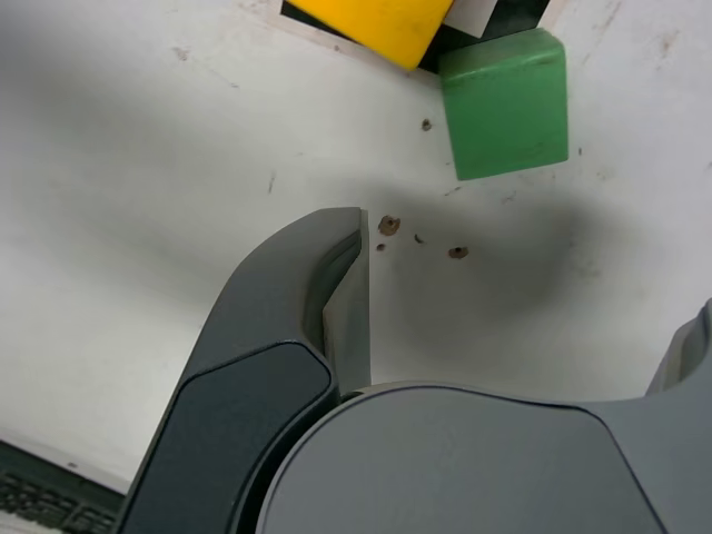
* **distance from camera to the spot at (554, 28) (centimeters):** 16.4
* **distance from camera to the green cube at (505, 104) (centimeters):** 14.6
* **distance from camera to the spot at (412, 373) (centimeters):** 29.2
